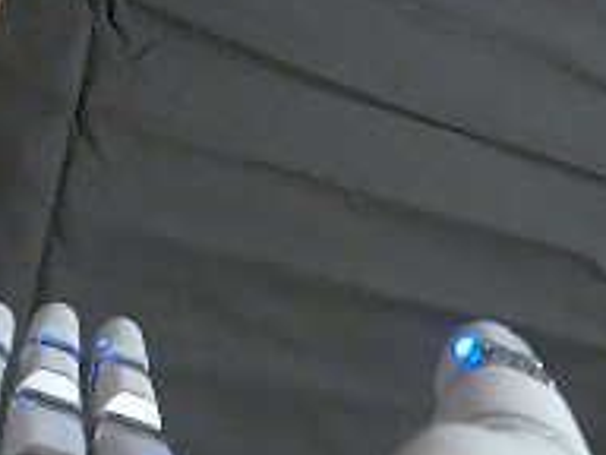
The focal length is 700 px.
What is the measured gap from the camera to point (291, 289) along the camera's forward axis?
67.6cm

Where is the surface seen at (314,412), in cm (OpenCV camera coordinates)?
(0.6, 16.7, 67.7)

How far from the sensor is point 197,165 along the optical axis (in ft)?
2.113

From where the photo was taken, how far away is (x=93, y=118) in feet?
1.984

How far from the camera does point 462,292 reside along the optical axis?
75.0cm

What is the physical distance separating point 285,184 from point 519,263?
266mm

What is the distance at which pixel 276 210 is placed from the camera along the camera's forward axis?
0.674 meters

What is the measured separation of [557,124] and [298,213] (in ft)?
0.991

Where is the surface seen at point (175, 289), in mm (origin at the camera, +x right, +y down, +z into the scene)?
(-120, 53, 626)

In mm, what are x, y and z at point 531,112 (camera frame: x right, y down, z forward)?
(227, -106, 793)

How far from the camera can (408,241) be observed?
28.72 inches

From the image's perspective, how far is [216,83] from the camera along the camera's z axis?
0.658 m

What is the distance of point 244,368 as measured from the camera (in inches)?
25.62

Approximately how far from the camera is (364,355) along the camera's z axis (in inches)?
27.67

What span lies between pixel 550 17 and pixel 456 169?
0.607 feet

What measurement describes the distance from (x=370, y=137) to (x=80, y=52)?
290mm
